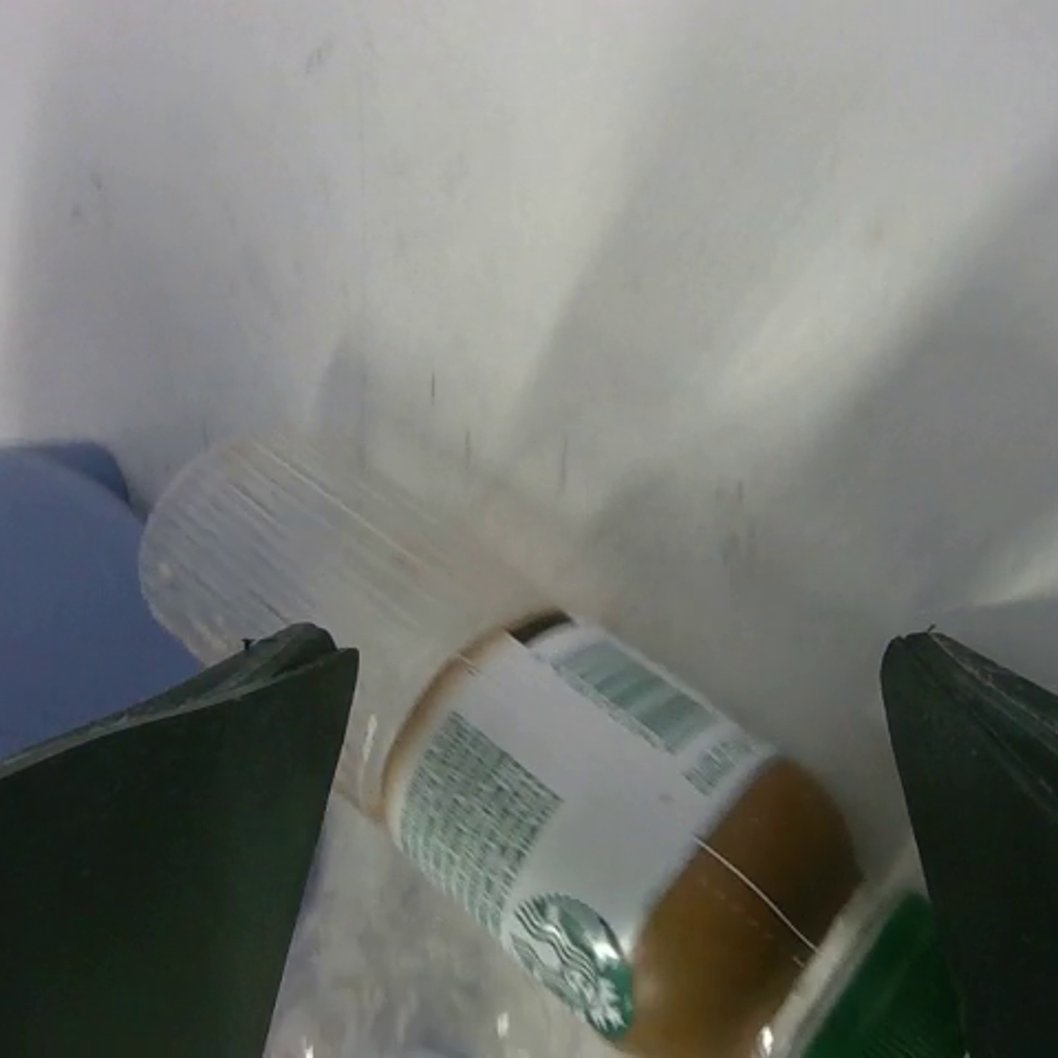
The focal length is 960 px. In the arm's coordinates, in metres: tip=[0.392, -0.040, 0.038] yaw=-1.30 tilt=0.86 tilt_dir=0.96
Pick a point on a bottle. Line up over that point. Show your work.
Bottle: pixel (618, 827)
Going straight down, the gripper lands at: (615, 645)
Offset right in the picture ≈ 0.013 m
Offset up in the picture ≈ -0.019 m
Picture right, in the arm's axes = (cos(yaw), sin(yaw)) = (cos(-1.30), sin(-1.30)) = (0.267, -0.964)
Picture up, in the arm's axes = (-sin(yaw), cos(yaw)) = (0.964, 0.267)
Move = offset right × picture right + offset up × picture up = 0.013 × (0.267, -0.964) + (-0.019) × (0.964, 0.267) = (-0.015, -0.018) m
Target = tip + move = (0.392, -0.040) + (-0.015, -0.018) = (0.377, -0.058) m
Distance to move = √((-0.015)² + (-0.018)²) = 0.023 m
Already lined up (within 0.02 m)? 0.023 ≥ 0.02, so no
